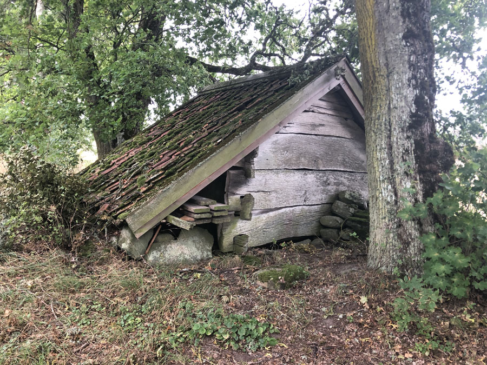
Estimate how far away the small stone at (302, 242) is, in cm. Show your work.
Opposite edges: (295, 245), (311, 240)
Actual size ≈ 28.0 cm
Apparent size = √((311 − 295)² + (245 − 240)²) = 17 px
Focal length ≈ 320 px
Distance from the camera = focal length × actual size ÷ apparent size = 320 × 28.0 ÷ 17 = 527.1 cm
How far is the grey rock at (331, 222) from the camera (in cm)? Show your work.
Opposite edges: (319, 220), (343, 223)
Actual size ≈ 41.3 cm
Apparent size = √((343 − 319)² + (223 − 220)²) = 24 px
Distance from the camera = focal length × actual size ÷ apparent size = 320 × 41.3 ÷ 24 = 550.7 cm
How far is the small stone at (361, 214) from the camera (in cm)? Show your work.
Opposite edges: (352, 215), (369, 217)
Actual size ≈ 27.6 cm
Apparent size = √((369 − 352)² + (217 − 215)²) = 17 px
Distance from the camera = focal length × actual size ÷ apparent size = 320 × 27.6 ÷ 17 = 519.5 cm
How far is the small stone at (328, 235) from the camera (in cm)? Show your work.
Opposite edges: (319, 234), (339, 234)
Actual size ≈ 33.5 cm
Apparent size = 339 − 319 = 20 px
Distance from the camera = focal length × actual size ÷ apparent size = 320 × 33.5 ÷ 20 = 536.0 cm
